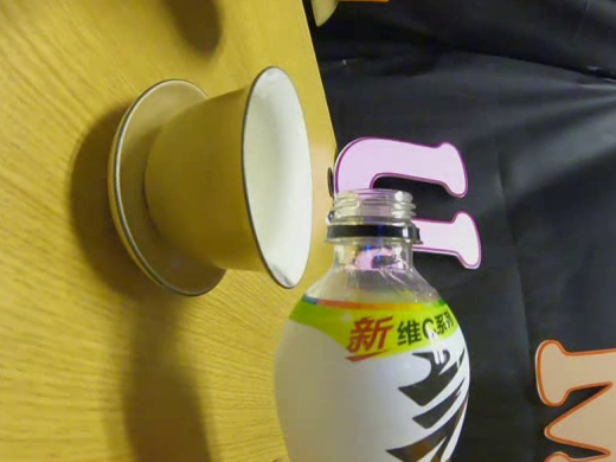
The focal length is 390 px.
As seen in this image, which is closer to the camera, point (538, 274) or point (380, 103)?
point (538, 274)

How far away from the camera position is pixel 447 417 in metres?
0.087

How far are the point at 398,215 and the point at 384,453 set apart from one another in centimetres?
7.5

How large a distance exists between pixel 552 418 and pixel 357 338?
2.175 ft

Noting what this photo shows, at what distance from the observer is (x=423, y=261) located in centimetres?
67.6

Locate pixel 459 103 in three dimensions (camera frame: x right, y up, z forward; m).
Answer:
(0.334, 0.358, 0.810)

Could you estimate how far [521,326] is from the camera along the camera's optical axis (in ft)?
1.916

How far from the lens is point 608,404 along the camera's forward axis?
0.456m

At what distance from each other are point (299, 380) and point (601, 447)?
0.714m

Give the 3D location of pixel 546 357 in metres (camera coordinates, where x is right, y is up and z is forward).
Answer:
(0.421, -0.241, 0.542)

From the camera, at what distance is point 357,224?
105mm

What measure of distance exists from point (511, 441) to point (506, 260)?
38.7cm

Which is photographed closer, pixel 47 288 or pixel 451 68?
pixel 47 288

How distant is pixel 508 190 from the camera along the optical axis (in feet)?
2.373

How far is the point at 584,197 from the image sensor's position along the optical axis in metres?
0.663

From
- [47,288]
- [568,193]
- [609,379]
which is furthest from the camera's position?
[568,193]

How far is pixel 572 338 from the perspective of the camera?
54.0cm

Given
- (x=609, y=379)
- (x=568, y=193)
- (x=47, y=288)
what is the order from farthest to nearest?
(x=568, y=193) > (x=609, y=379) > (x=47, y=288)

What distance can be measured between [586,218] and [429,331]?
2.516ft

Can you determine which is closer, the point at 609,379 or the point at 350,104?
the point at 609,379

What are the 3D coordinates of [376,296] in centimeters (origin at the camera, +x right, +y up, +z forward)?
(1.7, -1.9, 9.5)

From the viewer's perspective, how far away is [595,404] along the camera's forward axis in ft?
1.534
